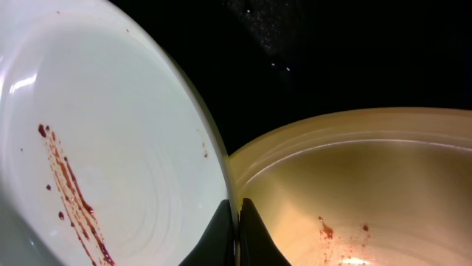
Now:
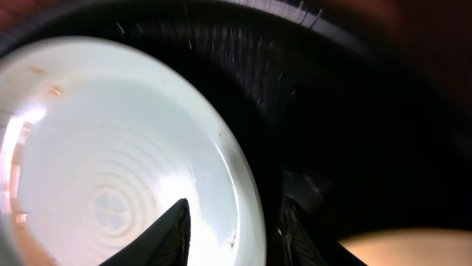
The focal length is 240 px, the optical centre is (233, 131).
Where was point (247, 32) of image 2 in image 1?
out of view
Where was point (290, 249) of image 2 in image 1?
on the gripper
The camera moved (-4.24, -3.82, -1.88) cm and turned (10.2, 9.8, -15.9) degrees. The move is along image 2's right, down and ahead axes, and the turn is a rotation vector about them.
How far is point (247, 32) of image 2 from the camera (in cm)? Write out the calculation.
Same point in image 1: out of view, so can't triangulate
Depth ≈ 11.1 cm
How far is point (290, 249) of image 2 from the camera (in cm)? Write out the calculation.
Same point in image 1: it moves with the camera, so can't triangulate
Depth ≈ 8.3 cm
